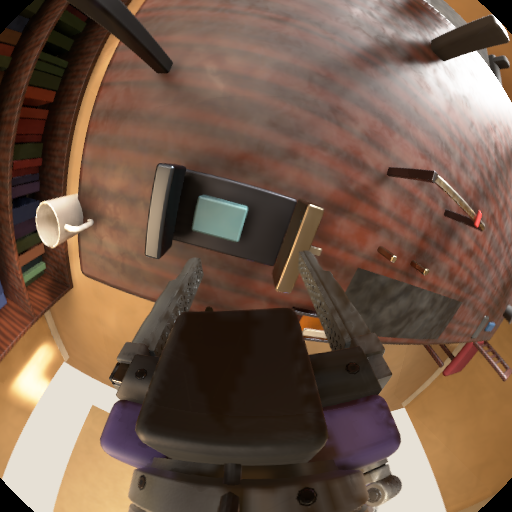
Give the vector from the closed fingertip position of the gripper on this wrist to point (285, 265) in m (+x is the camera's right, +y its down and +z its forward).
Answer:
(0.044, 0.006, 0.100)

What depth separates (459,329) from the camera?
48.9 cm

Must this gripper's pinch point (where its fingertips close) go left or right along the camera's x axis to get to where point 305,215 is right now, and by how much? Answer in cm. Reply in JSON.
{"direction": "right", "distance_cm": 6.6}

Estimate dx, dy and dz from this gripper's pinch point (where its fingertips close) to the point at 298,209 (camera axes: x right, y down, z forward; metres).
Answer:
(0.063, -0.069, 0.100)

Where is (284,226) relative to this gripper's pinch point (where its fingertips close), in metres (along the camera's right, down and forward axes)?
(0.050, -0.053, 0.149)

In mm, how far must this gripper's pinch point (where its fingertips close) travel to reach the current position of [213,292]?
222

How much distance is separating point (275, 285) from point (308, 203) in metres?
0.12

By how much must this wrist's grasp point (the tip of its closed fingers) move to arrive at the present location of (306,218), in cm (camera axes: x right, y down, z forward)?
(6.7, -5.2, 7.4)

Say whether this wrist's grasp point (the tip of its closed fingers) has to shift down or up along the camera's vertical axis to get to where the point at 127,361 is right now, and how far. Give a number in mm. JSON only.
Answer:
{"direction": "down", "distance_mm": 37}

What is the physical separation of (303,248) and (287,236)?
0.132ft

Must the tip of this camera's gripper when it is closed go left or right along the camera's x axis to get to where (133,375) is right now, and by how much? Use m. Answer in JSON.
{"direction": "left", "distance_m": 0.035}

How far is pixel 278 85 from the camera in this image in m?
0.23

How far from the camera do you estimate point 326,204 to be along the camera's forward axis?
1.016 ft

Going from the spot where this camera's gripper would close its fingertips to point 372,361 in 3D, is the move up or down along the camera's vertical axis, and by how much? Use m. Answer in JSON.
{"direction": "down", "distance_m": 0.034}

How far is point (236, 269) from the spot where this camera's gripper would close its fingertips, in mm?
186

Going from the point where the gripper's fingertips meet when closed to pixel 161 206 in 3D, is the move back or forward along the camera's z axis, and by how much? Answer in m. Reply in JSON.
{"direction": "forward", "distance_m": 0.063}

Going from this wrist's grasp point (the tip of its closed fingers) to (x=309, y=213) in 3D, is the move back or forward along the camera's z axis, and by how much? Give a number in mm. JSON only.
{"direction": "forward", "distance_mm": 72}

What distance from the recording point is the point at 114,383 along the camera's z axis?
55mm

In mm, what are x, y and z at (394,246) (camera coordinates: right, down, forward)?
(275, -19, 341)

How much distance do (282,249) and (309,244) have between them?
0.05 metres
